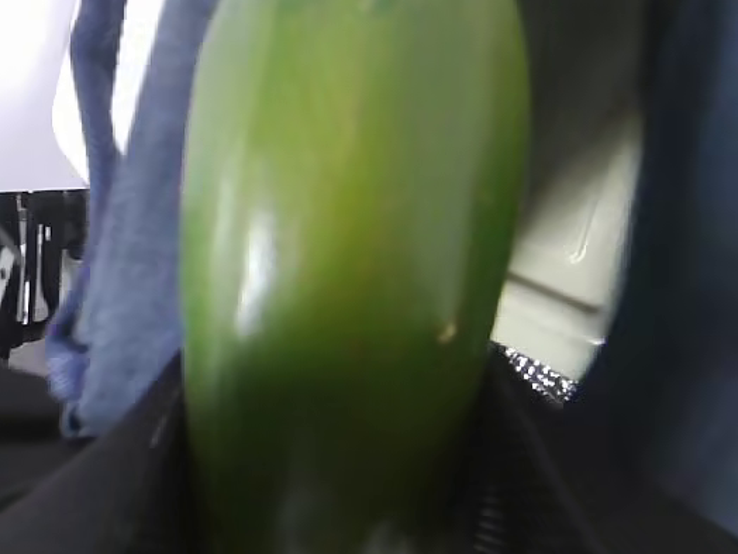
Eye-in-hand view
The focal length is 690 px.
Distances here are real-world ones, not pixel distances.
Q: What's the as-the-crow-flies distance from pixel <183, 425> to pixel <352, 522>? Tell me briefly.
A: Just about 26 millimetres.
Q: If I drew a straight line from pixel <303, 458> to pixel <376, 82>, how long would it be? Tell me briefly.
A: About 45 millimetres, straight-line.
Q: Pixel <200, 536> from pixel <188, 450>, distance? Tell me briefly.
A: Approximately 14 millimetres.
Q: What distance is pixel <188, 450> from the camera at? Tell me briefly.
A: Around 94 millimetres.
